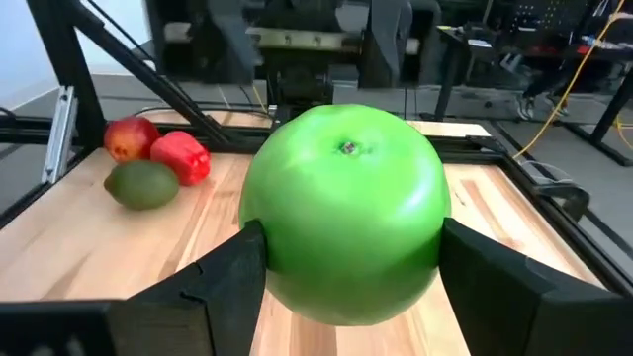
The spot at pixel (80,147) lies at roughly 536 millimeters from the camera.
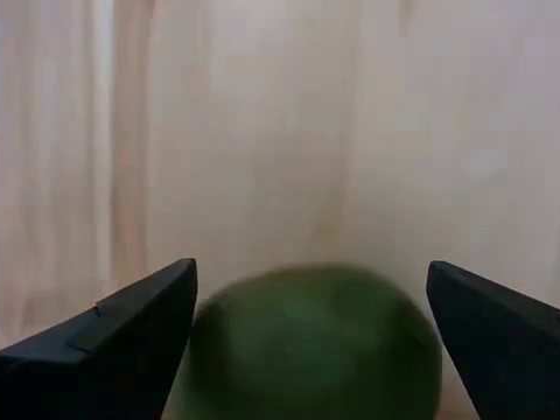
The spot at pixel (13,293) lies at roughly 146 millimeters from the camera.
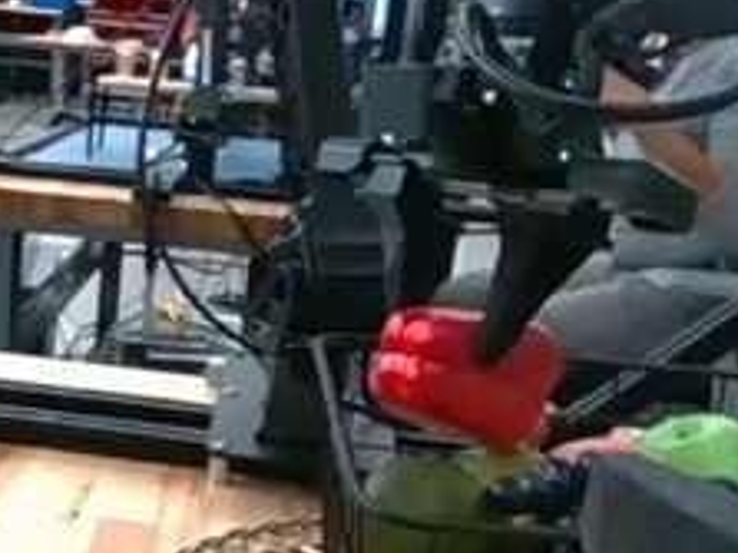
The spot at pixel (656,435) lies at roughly 556 millimeters from the camera.
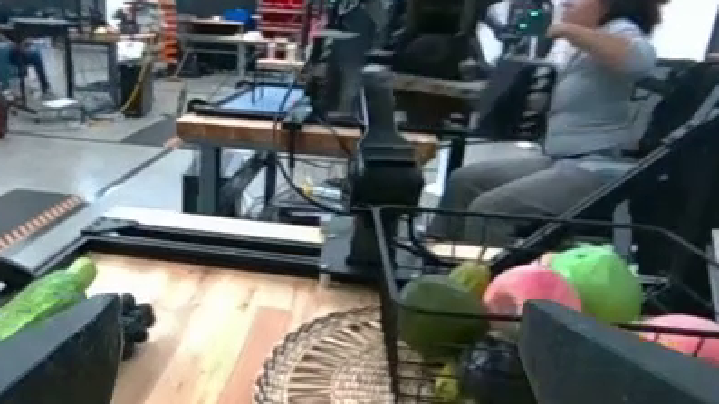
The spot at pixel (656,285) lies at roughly 704 millimeters from the camera.
